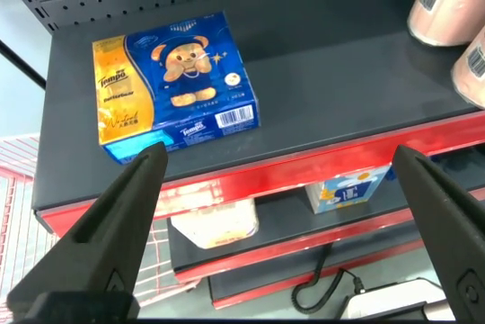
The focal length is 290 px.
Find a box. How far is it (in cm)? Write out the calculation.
Location: (177, 100)
Edges: (97, 105), (244, 68)
Apparent size = sqrt((244 - 97)**2 + (105 - 68)**2) = 152 px
Real size ~ 15.4 cm
Distance from the camera = focal length * real size / apparent size = 290 * 15.4 / 152 = 29.4 cm
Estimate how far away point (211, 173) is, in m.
0.312
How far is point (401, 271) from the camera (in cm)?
111.5
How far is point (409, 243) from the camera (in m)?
1.070
